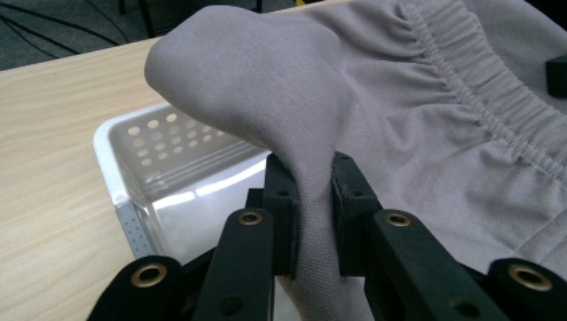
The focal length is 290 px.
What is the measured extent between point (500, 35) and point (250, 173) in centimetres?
22.6

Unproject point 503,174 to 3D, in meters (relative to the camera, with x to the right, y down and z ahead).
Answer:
(0.127, 0.008, 0.166)

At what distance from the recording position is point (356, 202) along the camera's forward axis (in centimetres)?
7.8

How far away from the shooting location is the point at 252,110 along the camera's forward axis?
95 millimetres

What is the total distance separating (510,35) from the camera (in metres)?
0.171

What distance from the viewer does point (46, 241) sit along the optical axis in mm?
236

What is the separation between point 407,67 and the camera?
179mm

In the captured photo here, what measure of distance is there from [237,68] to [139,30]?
4.829 ft

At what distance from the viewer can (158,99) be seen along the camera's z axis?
0.325m

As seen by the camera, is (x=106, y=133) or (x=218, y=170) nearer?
(x=106, y=133)

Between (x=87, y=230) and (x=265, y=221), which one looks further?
(x=87, y=230)

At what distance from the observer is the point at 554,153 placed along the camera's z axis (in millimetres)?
167

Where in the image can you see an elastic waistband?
(483, 100)

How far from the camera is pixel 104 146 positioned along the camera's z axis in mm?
200

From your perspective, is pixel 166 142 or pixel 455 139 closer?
pixel 455 139

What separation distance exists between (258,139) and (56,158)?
0.881ft

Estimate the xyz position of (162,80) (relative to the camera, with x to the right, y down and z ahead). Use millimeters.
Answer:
(-45, -30, 107)

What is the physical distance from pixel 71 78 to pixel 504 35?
15.46 inches
